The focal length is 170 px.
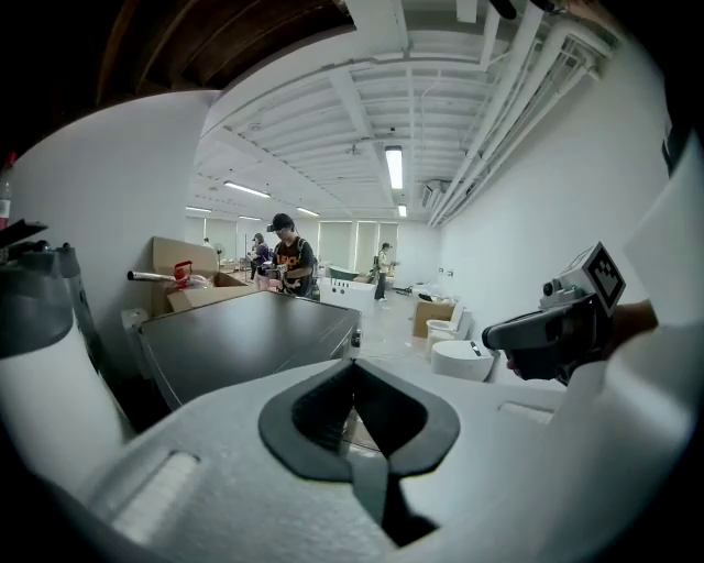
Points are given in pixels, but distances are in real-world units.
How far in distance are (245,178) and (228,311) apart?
4069mm

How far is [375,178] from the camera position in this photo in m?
3.077

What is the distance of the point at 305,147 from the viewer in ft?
7.038

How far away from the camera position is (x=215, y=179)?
285.8 centimetres

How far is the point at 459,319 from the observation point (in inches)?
84.29

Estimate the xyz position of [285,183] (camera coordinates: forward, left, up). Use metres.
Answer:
(3.507, 1.563, 2.254)

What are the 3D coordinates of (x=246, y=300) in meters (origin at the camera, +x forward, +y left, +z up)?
(0.639, 0.445, -0.101)

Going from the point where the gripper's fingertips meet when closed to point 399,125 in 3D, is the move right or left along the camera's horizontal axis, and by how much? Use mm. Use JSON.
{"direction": "right", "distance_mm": 580}

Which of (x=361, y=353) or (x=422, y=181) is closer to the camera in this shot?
(x=361, y=353)

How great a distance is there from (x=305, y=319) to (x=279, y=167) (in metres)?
3.356

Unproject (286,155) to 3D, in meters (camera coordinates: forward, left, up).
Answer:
(2.358, 1.099, 2.083)

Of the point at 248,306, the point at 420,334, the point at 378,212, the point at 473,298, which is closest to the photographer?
the point at 248,306

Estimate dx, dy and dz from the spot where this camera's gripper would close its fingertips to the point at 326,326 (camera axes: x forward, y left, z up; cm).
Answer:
(39.5, 8.6, -10.0)

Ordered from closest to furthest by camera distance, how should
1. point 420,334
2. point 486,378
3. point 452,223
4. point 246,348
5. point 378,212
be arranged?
1. point 246,348
2. point 486,378
3. point 420,334
4. point 452,223
5. point 378,212

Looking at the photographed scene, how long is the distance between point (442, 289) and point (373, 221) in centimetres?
276.9

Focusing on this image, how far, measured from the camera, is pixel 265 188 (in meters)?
3.785

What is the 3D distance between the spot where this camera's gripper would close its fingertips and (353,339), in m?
0.454

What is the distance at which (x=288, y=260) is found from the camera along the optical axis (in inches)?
65.47

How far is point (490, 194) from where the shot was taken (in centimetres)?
183.5

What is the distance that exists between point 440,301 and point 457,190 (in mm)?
1959

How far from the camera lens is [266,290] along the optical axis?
827mm

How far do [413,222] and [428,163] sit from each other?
2.558 meters

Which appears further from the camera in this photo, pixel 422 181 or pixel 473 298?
pixel 422 181

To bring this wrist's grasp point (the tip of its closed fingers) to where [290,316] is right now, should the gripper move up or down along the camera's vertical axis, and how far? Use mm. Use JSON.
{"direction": "down", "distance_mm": 83}

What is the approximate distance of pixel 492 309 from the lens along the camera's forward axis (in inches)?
64.94

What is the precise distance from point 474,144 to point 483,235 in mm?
1404
